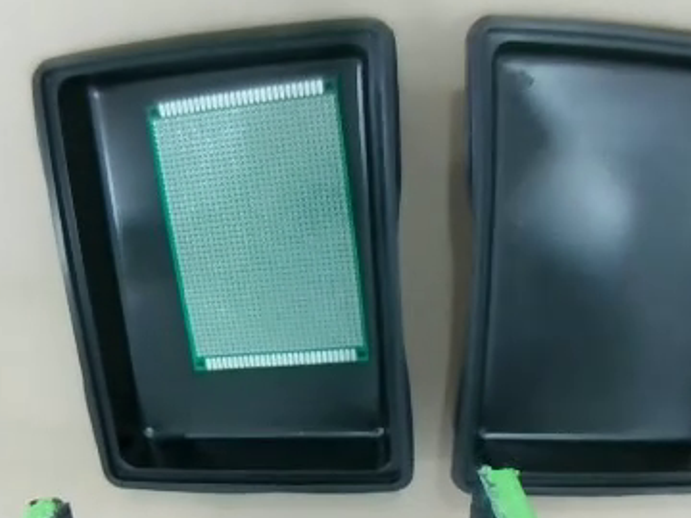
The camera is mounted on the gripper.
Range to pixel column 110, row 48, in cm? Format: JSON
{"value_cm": 24.6}

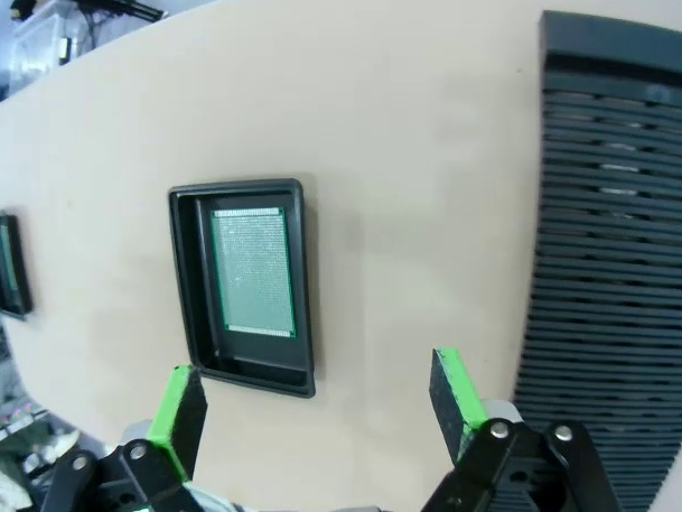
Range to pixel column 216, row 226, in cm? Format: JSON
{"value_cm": 37.0}

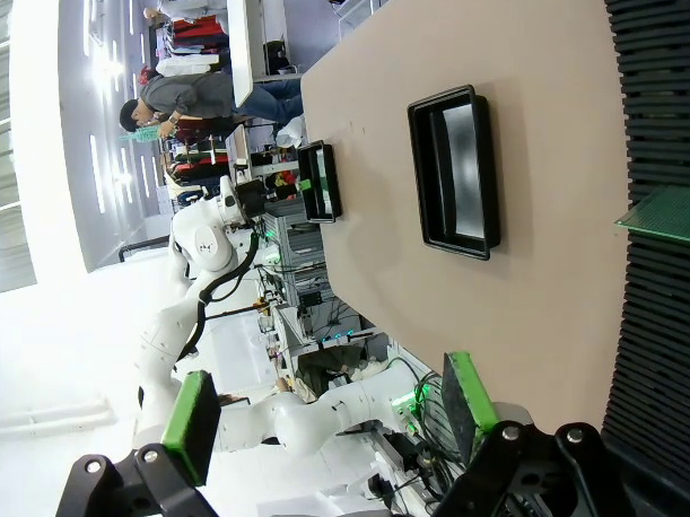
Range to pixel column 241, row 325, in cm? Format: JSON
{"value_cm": 267.8}

